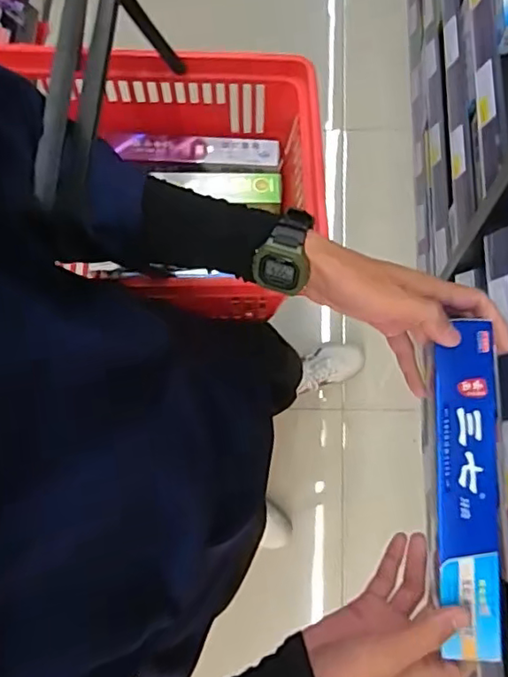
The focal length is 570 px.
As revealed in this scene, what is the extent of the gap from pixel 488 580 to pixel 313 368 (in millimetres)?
1022

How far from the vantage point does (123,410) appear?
376mm

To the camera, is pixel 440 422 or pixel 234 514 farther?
pixel 234 514

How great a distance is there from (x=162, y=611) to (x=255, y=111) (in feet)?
1.744

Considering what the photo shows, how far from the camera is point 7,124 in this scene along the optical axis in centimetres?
38.5

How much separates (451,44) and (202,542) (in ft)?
3.076

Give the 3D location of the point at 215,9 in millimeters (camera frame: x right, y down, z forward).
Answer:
(-130, -1169, 1916)

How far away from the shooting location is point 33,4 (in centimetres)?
161.7

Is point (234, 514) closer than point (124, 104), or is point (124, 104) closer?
point (234, 514)

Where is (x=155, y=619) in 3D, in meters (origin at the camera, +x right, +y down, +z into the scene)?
(-0.065, 0.192, 0.444)

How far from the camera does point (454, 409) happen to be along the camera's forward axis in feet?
1.295

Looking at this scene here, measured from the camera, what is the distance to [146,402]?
0.410 meters

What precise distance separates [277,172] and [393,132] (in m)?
1.117

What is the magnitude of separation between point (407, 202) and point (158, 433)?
158.1 cm

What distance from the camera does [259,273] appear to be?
1.392ft

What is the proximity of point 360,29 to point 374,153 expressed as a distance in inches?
22.64

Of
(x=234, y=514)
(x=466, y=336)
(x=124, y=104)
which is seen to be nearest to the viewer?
(x=466, y=336)

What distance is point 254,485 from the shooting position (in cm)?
59.6

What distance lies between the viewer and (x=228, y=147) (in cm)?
70.7

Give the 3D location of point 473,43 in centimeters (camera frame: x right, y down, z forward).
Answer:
(38.4, -51.8, 90.4)

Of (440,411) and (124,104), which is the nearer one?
(440,411)

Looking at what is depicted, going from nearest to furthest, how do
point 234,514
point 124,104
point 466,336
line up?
point 466,336 < point 234,514 < point 124,104

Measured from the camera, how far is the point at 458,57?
944 mm
